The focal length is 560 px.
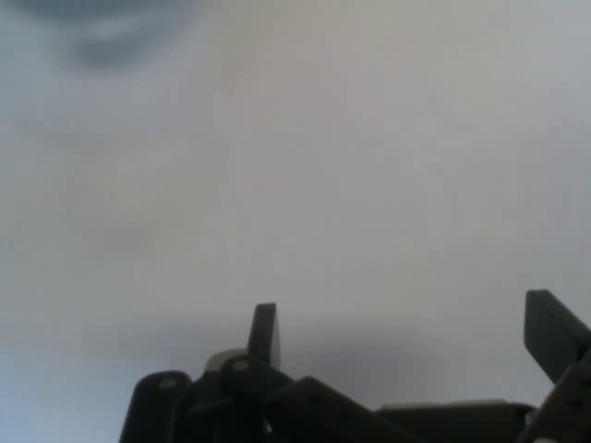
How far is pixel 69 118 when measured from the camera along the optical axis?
0.376 meters

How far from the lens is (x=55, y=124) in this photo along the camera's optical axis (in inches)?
14.88

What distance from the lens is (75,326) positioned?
0.386 meters

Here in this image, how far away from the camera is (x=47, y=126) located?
37.9cm

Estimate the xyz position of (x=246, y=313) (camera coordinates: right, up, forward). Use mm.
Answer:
(-32, -60, 362)

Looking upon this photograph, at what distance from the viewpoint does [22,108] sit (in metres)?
0.381

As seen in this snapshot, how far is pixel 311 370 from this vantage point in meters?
0.357

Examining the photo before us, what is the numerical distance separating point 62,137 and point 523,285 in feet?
1.010

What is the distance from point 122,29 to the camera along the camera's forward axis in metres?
0.363

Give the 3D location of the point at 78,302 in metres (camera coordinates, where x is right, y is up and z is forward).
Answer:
(-0.149, -0.056, 0.385)

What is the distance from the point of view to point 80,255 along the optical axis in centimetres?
38.2

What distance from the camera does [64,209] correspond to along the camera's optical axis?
0.382m

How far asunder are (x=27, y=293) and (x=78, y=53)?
168mm

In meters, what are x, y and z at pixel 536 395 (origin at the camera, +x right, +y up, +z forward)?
(0.142, -0.103, 0.332)

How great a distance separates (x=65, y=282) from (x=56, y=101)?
0.404 ft
